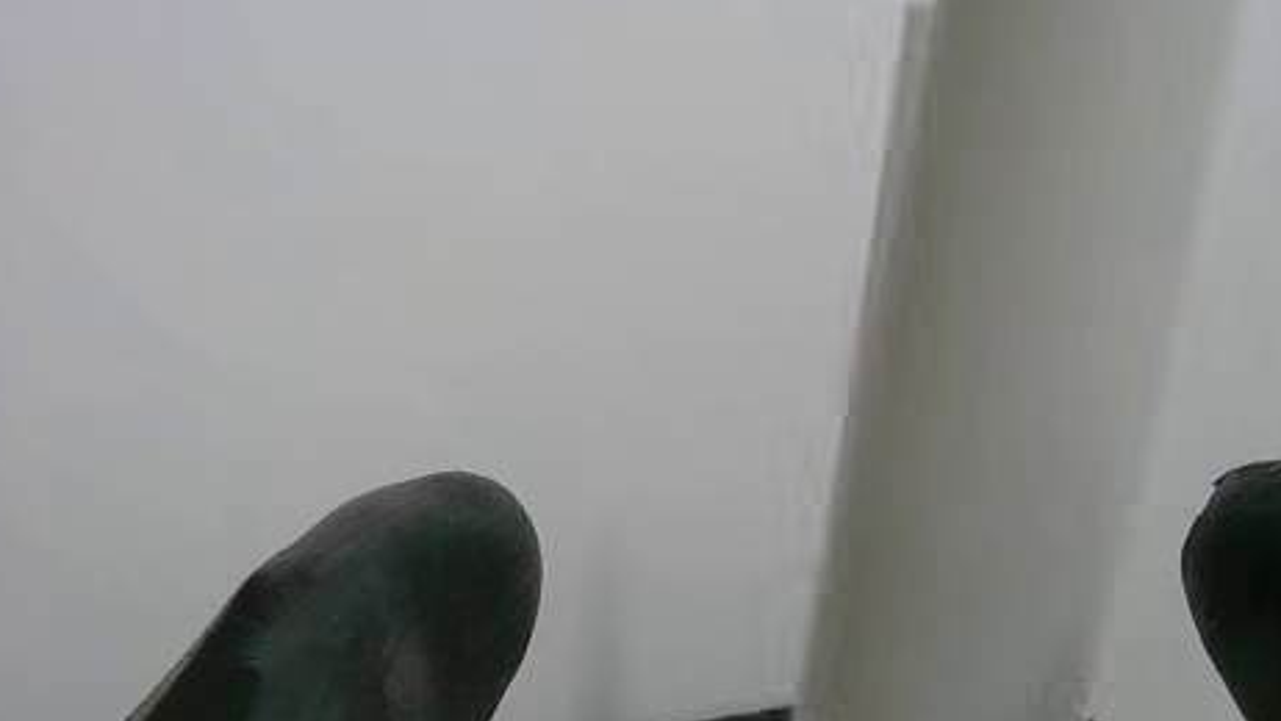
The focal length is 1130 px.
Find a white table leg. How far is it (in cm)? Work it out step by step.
Pixel: (982, 489)
Opposite edges: (848, 428), (1136, 488)
Apparent size = sqrt((1136 - 848)**2 + (488 - 428)**2) = 294 px
Real size ~ 2.1 cm
Depth = focal length * real size / apparent size = 1130 * 2.1 / 294 = 8.1 cm
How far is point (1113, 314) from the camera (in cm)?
7.8
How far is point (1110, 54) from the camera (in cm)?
7.5
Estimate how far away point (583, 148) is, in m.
0.574
